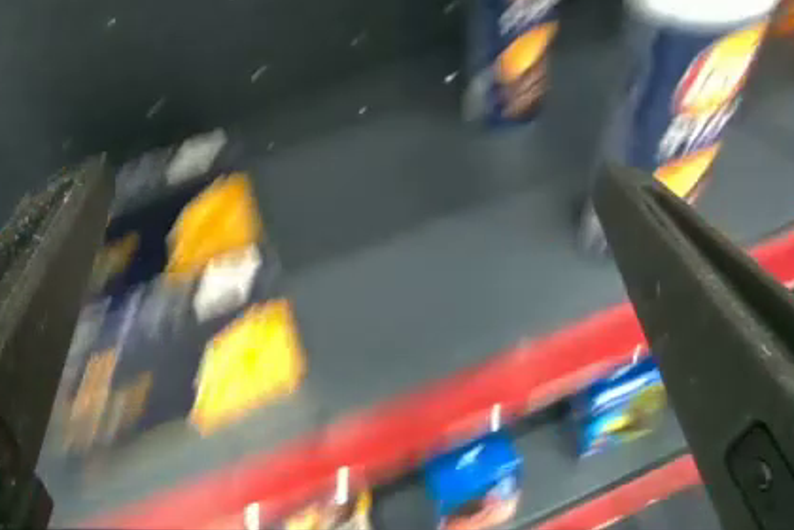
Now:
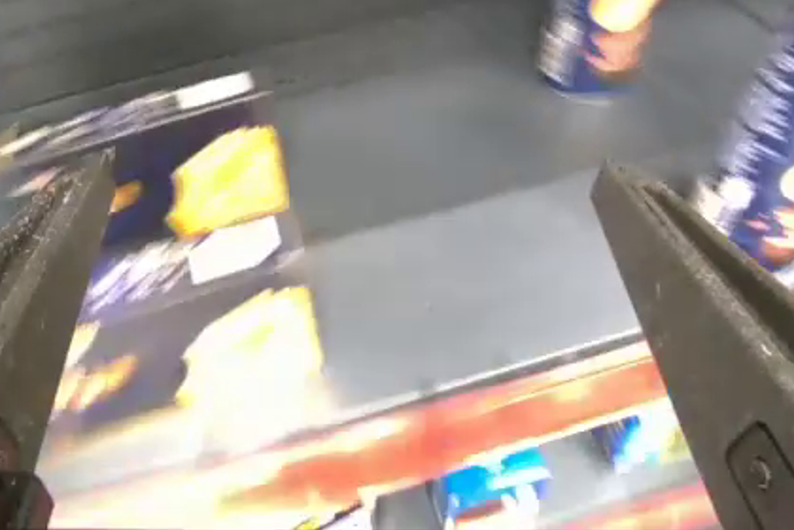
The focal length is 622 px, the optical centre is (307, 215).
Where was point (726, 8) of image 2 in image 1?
[611, 47]
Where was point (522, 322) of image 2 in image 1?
[469, 322]
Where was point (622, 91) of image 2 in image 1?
[534, 124]
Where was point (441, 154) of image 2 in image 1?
[390, 191]
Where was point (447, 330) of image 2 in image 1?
[409, 335]
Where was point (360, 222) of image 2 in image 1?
[329, 255]
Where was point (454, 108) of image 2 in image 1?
[398, 152]
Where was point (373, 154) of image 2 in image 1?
[334, 197]
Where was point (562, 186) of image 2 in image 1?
[491, 208]
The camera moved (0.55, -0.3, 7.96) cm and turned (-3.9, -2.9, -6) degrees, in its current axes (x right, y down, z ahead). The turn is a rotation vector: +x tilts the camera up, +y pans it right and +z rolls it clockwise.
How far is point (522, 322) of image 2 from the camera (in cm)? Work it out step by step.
In image 1: (469, 322)
Lens distortion: small
With the camera's turn undone = (469, 322) rotated by (3.9, 2.9, 6) degrees = (491, 298)
Shift in x = 491 - 522 = -31 px
Pixels from centre = 491 - 307 = 184 px
Depth = (focal length × move right - pixels from centre × move ahead) / shift = (622 × 0.55 - 184 × 7.96) / (-31) = (342.1 - 1464.64) / (-31) = -1122.54 / (-31) = 36.2 cm
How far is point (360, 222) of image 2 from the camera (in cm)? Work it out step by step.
In image 1: (329, 255)
Lens distortion: small
With the camera's turn undone = (329, 255) rotated by (3.9, 2.9, 6) degrees = (358, 216)
Shift in y = 216 - 222 = -6 px, too small to triangulate
Estimated depth ≈ 41.9 cm
